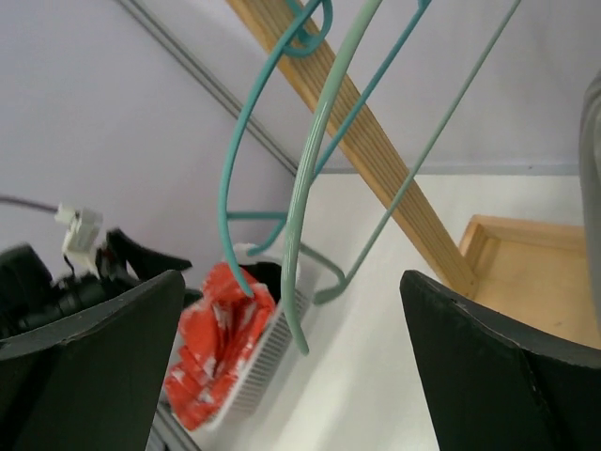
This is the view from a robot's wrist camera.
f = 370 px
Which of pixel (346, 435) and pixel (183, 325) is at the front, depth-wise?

Pixel (346, 435)

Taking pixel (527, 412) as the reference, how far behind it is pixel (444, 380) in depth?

0.038 m

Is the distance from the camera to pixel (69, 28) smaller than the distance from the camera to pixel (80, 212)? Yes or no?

No

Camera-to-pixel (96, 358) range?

0.085 m

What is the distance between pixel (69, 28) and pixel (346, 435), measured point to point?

0.896 m

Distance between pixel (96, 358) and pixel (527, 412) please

0.093 m

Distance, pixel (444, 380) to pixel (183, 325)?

0.751 m

